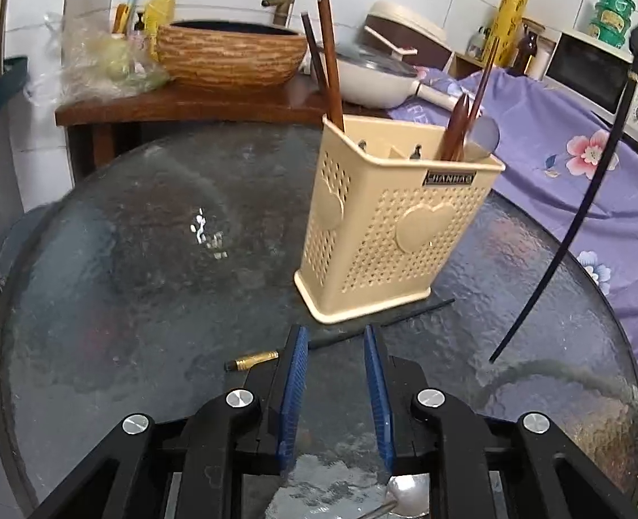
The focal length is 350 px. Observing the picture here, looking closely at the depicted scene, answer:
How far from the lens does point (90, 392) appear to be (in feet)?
0.648

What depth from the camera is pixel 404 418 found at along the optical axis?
7.4 cm

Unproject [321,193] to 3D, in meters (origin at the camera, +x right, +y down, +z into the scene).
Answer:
(0.002, -0.048, 0.251)

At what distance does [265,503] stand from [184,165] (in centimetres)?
41.2

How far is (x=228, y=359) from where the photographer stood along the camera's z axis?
251 millimetres

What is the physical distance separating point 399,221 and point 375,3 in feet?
3.705

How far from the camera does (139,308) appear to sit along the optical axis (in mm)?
263

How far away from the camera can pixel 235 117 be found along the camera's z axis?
674mm

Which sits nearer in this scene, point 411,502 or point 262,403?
point 262,403

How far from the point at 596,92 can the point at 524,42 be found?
32.4cm

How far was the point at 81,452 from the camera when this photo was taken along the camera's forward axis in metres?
0.163

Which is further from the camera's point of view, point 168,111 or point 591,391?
point 168,111

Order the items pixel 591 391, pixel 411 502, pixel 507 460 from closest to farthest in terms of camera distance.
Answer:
pixel 507 460 → pixel 411 502 → pixel 591 391

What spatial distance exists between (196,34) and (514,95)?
96.3 centimetres

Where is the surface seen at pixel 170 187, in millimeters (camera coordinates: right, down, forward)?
(-185, -87, 398)

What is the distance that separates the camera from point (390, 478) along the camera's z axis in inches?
7.96

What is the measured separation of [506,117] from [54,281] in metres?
1.143

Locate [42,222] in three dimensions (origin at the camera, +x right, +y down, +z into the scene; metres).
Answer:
(-0.312, -0.036, 0.297)

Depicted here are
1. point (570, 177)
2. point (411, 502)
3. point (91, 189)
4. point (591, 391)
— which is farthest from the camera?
point (570, 177)

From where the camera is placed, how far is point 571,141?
761mm

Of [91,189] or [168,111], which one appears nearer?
[91,189]

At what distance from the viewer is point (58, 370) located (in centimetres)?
19.9
